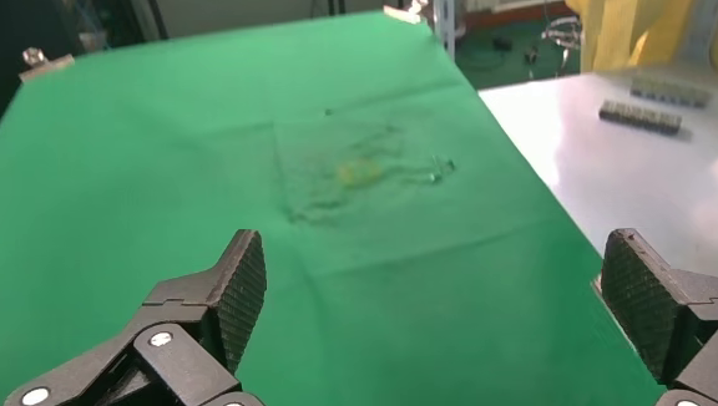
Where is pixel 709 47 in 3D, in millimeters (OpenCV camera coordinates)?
(547, -242, 803)

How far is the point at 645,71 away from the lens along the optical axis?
2.640 feet

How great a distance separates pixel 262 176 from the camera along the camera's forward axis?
55.9 centimetres

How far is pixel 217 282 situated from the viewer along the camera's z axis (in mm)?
125

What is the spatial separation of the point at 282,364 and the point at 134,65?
1.770 feet

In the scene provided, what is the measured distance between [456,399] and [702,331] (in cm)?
27.7

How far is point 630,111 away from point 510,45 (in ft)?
5.212

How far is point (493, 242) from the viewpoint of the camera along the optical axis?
18.05 inches

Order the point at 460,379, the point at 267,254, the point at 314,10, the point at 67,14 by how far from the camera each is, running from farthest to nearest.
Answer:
the point at 314,10 > the point at 67,14 > the point at 267,254 > the point at 460,379

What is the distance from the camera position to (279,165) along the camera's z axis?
0.571 m

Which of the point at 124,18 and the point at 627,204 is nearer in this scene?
the point at 627,204

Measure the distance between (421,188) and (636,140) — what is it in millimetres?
344

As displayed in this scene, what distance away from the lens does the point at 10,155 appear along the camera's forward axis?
24.71 inches

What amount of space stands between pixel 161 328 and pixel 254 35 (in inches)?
29.86

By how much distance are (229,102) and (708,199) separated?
22.41 inches

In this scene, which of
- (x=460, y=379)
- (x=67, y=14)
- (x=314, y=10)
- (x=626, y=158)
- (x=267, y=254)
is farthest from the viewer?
(x=314, y=10)

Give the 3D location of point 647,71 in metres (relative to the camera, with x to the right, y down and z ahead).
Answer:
(0.445, -0.203, 0.804)

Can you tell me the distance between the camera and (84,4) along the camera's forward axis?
1.833 meters

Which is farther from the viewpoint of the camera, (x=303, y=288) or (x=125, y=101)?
(x=125, y=101)

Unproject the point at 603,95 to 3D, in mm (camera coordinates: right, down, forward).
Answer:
(355, -156, 761)

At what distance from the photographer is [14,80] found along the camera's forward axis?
62.35 inches

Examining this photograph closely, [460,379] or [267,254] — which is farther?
[267,254]

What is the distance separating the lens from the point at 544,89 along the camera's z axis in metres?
0.790
